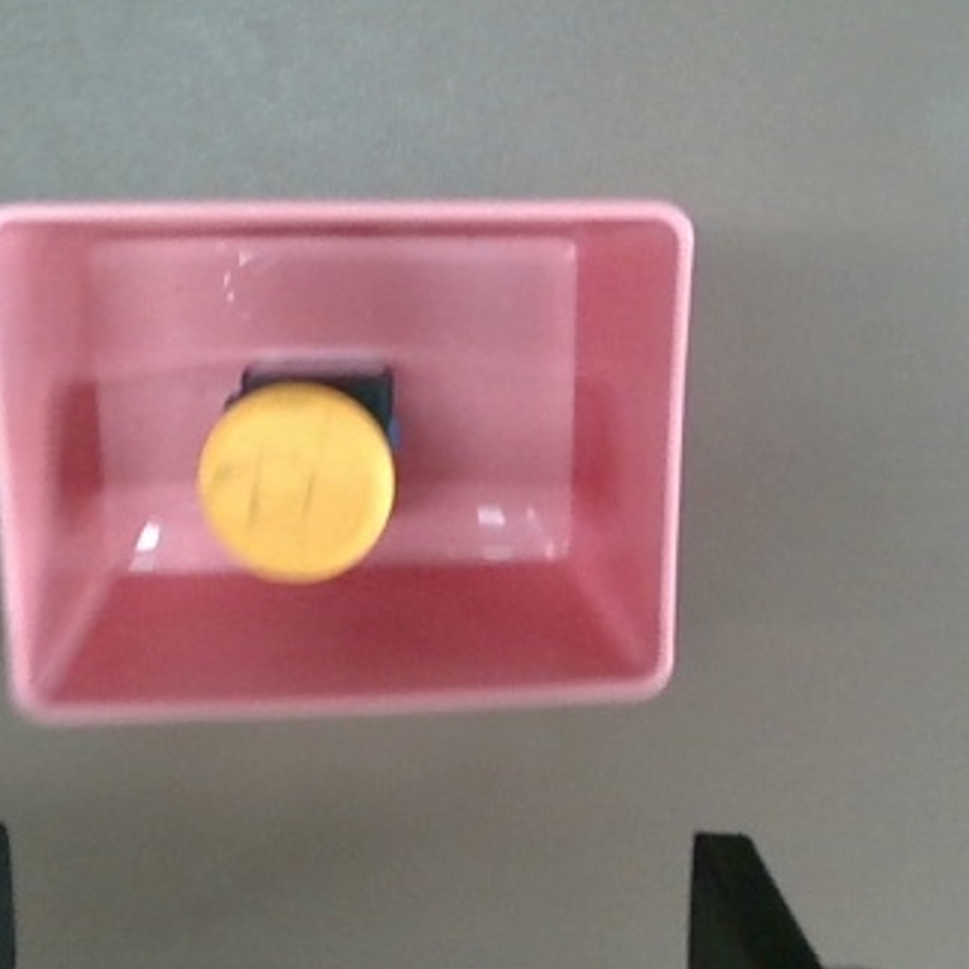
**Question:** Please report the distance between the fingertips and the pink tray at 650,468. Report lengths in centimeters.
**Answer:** About 12.8 cm.

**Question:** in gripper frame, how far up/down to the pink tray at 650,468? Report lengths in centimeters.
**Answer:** 4.2 cm up.

